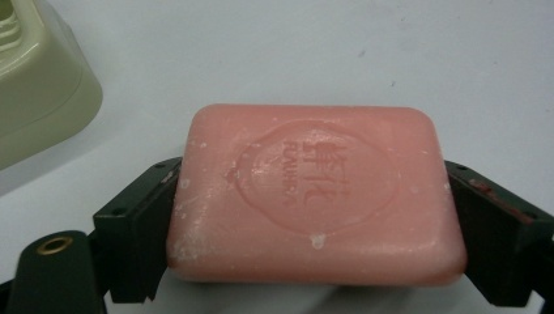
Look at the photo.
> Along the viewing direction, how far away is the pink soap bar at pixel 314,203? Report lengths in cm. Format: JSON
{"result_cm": 7.0}
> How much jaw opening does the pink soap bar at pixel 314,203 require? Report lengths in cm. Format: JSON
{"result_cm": 4.8}
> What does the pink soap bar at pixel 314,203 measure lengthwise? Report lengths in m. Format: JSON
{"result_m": 0.072}
